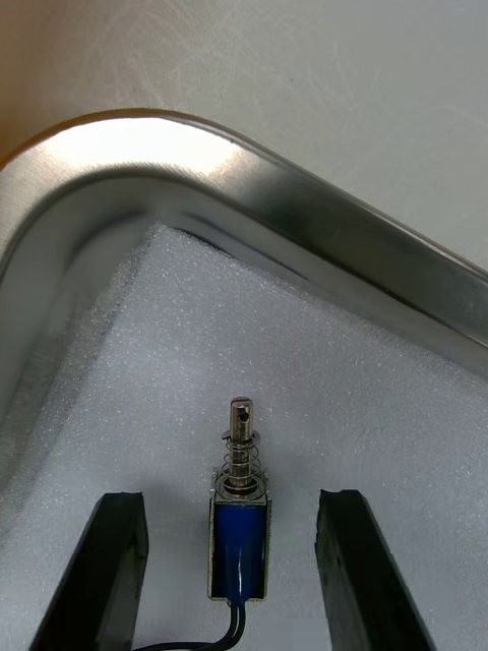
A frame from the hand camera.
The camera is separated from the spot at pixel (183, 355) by 10 centimetres.
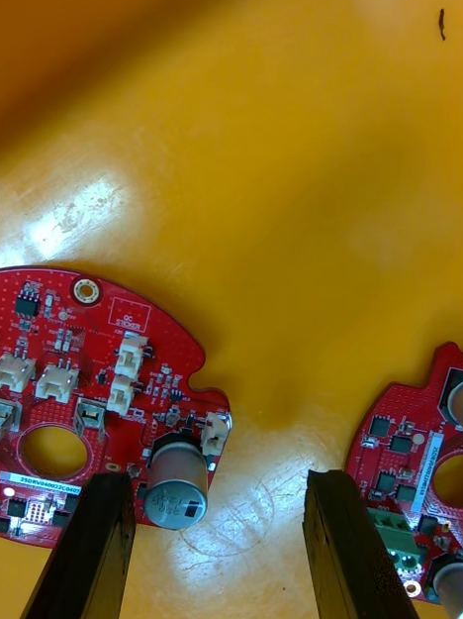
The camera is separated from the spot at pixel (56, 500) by 12 centimetres.
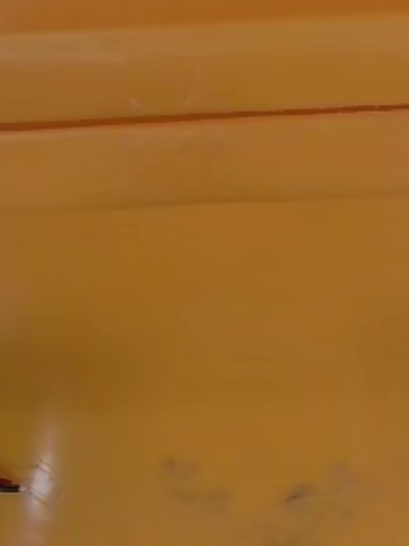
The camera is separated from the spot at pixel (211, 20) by 12 centimetres.
